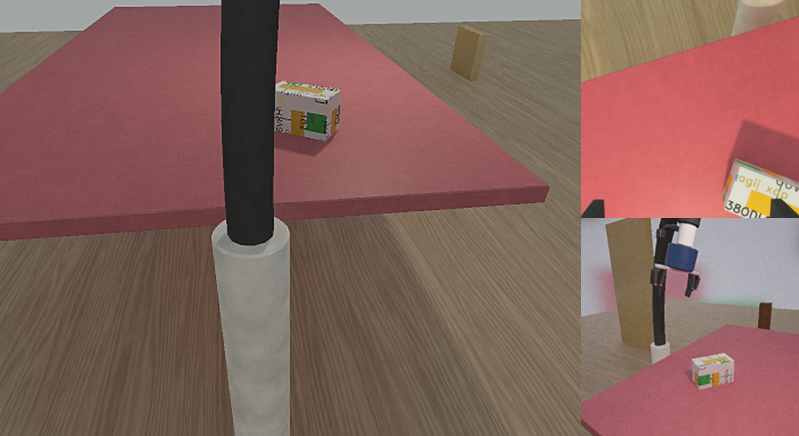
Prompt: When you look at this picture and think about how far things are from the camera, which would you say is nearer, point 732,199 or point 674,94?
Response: point 732,199

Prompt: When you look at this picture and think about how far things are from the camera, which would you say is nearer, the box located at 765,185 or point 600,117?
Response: box located at 765,185

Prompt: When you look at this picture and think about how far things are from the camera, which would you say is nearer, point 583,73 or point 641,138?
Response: point 641,138

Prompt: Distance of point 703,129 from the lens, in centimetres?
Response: 42.7

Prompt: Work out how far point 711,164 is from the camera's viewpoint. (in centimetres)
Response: 42.3

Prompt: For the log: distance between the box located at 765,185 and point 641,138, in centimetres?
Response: 21.2

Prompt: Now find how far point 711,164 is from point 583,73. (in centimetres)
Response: 87.6

